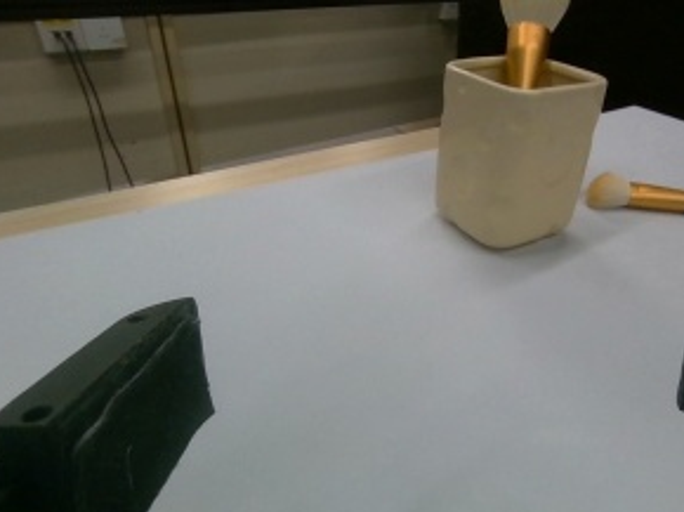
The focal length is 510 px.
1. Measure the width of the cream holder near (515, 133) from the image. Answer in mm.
96 millimetres.
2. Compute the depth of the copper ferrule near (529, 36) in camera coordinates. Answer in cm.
33 centimetres.
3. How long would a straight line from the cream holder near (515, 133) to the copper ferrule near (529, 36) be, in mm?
86 millimetres.
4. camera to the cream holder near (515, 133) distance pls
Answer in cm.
30 centimetres.
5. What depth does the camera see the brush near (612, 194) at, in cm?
40 centimetres.
